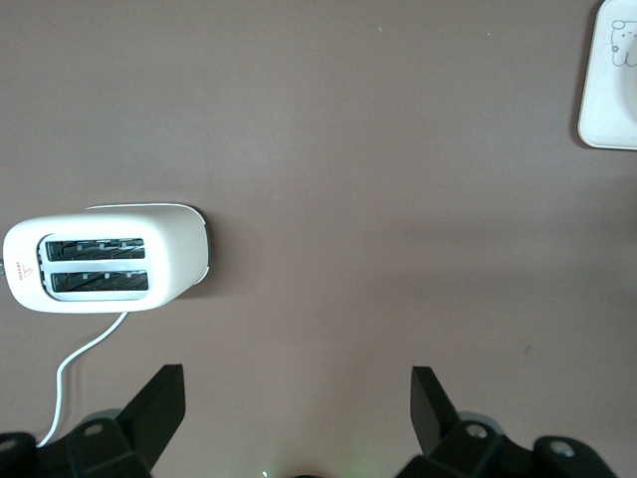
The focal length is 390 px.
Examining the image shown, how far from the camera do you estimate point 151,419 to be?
12.2cm

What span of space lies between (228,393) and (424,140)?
0.547m

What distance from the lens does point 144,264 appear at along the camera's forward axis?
0.499 meters

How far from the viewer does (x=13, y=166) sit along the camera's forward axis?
0.630 metres

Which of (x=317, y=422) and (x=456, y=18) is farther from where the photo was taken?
(x=317, y=422)

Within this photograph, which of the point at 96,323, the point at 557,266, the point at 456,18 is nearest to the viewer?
the point at 456,18

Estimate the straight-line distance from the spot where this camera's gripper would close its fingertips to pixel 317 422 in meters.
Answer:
0.587

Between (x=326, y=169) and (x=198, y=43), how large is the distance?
27.6 centimetres

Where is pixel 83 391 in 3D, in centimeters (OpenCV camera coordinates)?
(-43.4, 27.0, 69.5)

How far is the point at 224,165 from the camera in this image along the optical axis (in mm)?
619

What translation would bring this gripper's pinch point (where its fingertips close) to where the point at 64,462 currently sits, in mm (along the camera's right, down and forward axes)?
(-56, -6, -66)

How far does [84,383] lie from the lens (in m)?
0.692

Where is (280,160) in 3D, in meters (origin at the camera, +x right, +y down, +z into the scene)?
(-0.066, -0.131, 0.615)

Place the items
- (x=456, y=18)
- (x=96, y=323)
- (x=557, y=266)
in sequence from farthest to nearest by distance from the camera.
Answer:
(x=96, y=323)
(x=557, y=266)
(x=456, y=18)

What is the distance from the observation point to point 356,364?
67.0 centimetres

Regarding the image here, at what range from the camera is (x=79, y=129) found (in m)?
0.617

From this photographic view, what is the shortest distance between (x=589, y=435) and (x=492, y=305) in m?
0.306

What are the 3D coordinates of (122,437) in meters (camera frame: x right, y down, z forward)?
(-0.053, 0.052, 0.102)

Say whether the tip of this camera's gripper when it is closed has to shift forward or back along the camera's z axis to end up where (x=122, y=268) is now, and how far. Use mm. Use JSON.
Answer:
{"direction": "forward", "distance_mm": 349}

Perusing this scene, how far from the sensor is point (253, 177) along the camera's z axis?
62.1cm

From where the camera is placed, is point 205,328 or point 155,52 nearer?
point 155,52

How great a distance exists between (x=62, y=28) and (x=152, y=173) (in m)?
0.254

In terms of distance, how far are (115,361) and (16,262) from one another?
27.1 cm

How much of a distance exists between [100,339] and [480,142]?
719 mm

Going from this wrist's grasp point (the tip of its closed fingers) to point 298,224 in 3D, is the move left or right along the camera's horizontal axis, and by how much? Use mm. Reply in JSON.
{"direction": "left", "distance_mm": 28}

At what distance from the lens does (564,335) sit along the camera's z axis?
0.650 m

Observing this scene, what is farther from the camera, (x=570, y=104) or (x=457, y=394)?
(x=457, y=394)
